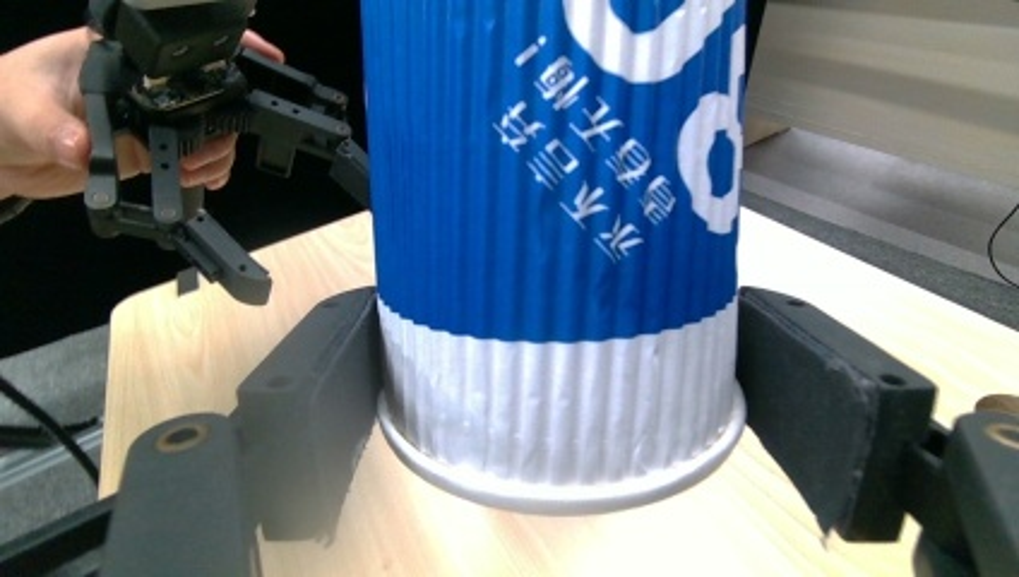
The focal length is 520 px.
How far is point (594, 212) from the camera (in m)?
0.06
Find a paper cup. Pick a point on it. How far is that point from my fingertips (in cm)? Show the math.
Where the fingertips would meet: pixel (550, 318), depth: about 11.2 cm
Paper cup: pixel (556, 133), depth: about 6.2 cm
Ahead = object depth - fingertip depth = 6.2 - 11.2 = -5.0 cm
Right of the fingertips: about -0.3 cm
Down from the fingertips: about -2.5 cm
Distance = sqrt(ahead^2 + right^2 + down^2) = sqrt((-5.0)^2 + (-0.3)^2 + (-2.5)^2) = 5.6 cm
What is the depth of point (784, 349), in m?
0.08
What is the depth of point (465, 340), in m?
0.07
